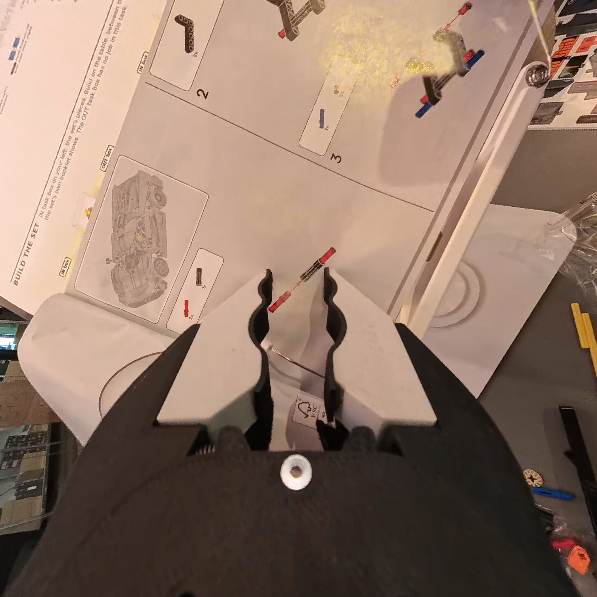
viewer distance to pixel (44, 52) ... 16.8 centimeters
closer one (pixel (246, 410), pixel (249, 90)) ... pixel (246, 410)
line length pixel (182, 18) to pixel (493, 372) ... 36.4 centimeters
pixel (493, 372) camera range ... 25.0 centimeters
pixel (474, 54) distance from pixel (246, 410) ... 21.0 centimeters
Euclidean pixel (237, 105)–pixel (249, 90) ... 1.1 centimeters
depth at pixel (474, 54) ... 13.8 centimeters
